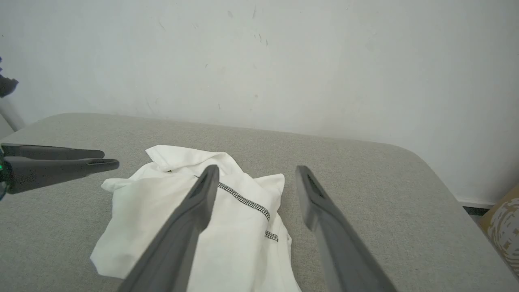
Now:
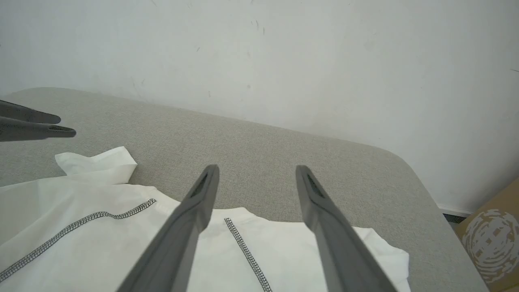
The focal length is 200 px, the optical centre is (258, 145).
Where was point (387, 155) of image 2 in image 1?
[399, 152]
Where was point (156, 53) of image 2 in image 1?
[167, 73]
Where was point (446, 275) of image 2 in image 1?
[469, 266]
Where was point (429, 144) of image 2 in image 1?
[442, 137]
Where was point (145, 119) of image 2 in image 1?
[163, 135]
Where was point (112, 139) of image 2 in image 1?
[135, 156]
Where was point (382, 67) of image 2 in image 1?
[386, 65]
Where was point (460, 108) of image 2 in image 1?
[469, 98]
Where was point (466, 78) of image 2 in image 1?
[471, 68]
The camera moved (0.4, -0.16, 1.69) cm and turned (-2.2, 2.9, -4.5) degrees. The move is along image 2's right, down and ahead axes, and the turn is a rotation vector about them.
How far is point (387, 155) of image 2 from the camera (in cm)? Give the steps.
Match in image 1: (399, 152)
Lens distortion: small
With the camera's turn undone = (399, 152) rotated by (2.2, -2.9, 4.5) degrees = (384, 154)
Parallax in x = 384 - 387 = -3 px, too small to triangulate
Depth ~ 49.3 cm
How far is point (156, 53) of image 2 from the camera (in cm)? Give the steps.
Match in image 1: (167, 73)
Lens distortion: small
With the camera's turn undone = (167, 73) rotated by (2.2, -2.9, 4.5) degrees = (159, 55)
Parallax in x = 159 - 156 = 3 px, too small to triangulate
Depth ~ 58.0 cm
